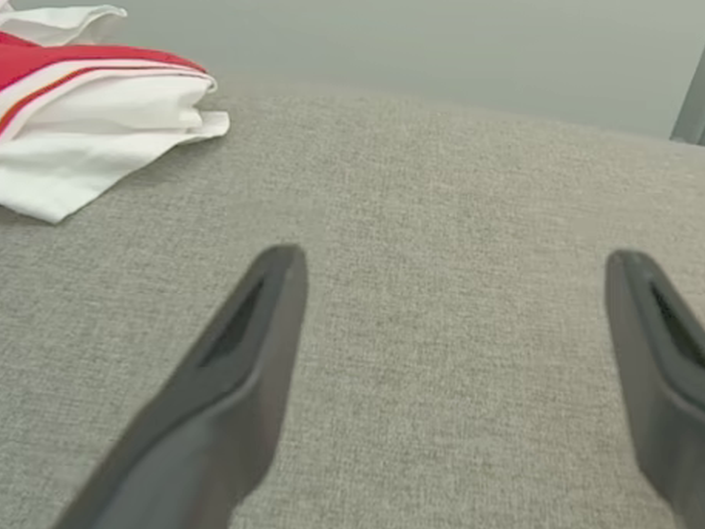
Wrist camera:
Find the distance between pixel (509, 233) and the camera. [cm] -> 31.1
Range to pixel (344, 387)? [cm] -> 23.7
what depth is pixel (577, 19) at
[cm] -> 66.3
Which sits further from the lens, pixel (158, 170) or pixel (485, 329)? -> pixel (158, 170)
